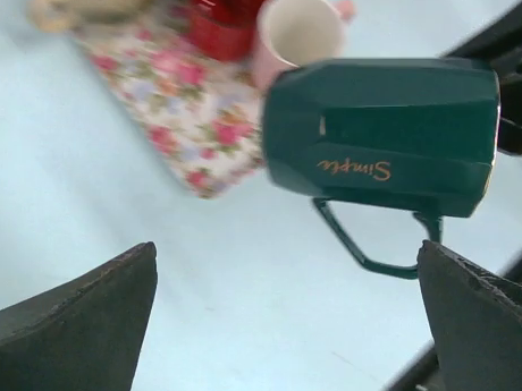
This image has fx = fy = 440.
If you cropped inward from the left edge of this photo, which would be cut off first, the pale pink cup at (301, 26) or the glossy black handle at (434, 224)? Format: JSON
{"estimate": "the pale pink cup"}

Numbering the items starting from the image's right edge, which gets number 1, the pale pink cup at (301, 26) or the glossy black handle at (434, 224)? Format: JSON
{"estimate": "the glossy black handle"}

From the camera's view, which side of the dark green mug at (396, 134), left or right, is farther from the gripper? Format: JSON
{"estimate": "right"}

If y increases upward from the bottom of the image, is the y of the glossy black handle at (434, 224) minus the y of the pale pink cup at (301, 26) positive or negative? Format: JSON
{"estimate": "negative"}

